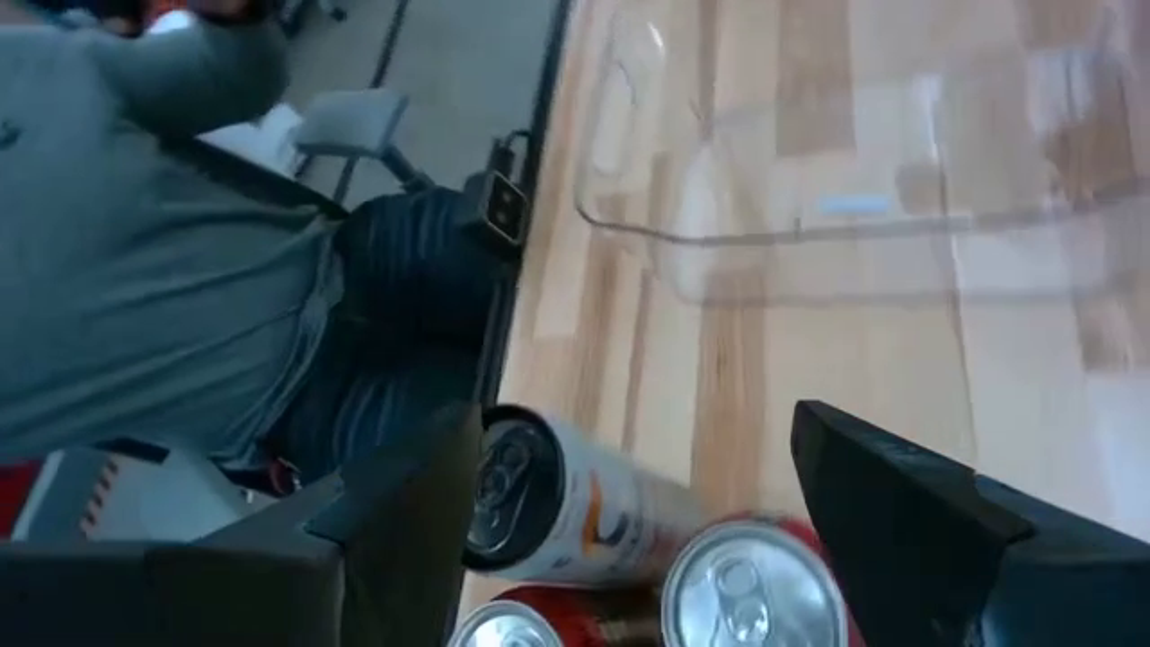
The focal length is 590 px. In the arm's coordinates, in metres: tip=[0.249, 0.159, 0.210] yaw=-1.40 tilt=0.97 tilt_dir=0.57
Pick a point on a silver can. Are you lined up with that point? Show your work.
Silver can: pixel (751, 593)
Where the gripper would land if lowered straight down: (768, 515)
Error right in the image ≈ -0.007 m
Error up in the image ≈ -0.022 m
Image right, in the arm's axes = (cos(yaw), sin(yaw)) = (cos(-1.40), sin(-1.40)) = (0.170, -0.985)
Image up, in the arm's axes = (-sin(yaw), cos(yaw)) = (0.985, 0.170)
Move = error right × image right + error up × image up = -0.007 × (0.170, -0.985) + (-0.022) × (0.985, 0.170) = (-0.023, 0.003) m
New position = tip + move = (0.249, 0.159) + (-0.023, 0.003) = (0.226, 0.162) m
Distance to move = √((-0.023)² + 0.003²) = 0.023 m
Lined up (within 0.02 m)? 0.023 ≥ 0.02, so no
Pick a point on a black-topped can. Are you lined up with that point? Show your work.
Black-topped can: pixel (584, 522)
Where the gripper would land if lowered straight down: (768, 515)
Error right in the image ≈ -0.054 m
Error up in the image ≈ -0.001 m
Image right, in the arm's axes = (cos(yaw), sin(yaw)) = (cos(-1.40), sin(-1.40)) = (0.170, -0.985)
Image up, in the arm's axes = (-sin(yaw), cos(yaw)) = (0.985, 0.170)
Move = error right × image right + error up × image up = -0.054 × (0.170, -0.985) + (-0.001) × (0.985, 0.170) = (-0.010, 0.053) m
New position = tip + move = (0.249, 0.159) + (-0.010, 0.053) = (0.239, 0.212) m
Distance to move = √((-0.010)² + 0.053²) = 0.054 m
Lined up (within 0.02 m)? 0.054 ≥ 0.02, so no
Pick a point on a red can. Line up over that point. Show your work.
Red can: pixel (541, 617)
Where the gripper would land if lowered straight down: (768, 515)
Error right in the image ≈ -0.080 m
Error up in the image ≈ -0.028 m
Image right, in the arm's axes = (cos(yaw), sin(yaw)) = (cos(-1.40), sin(-1.40)) = (0.170, -0.985)
Image up, in the arm's axes = (-sin(yaw), cos(yaw)) = (0.985, 0.170)
Move = error right × image right + error up × image up = -0.080 × (0.170, -0.985) + (-0.028) × (0.985, 0.170) = (-0.041, 0.074) m
New position = tip + move = (0.249, 0.159) + (-0.041, 0.074) = (0.208, 0.233) m
Distance to move = √((-0.041)² + 0.074²) = 0.085 m
Lined up before the move (within 0.02 m)? 0.085 ≥ 0.02, so no
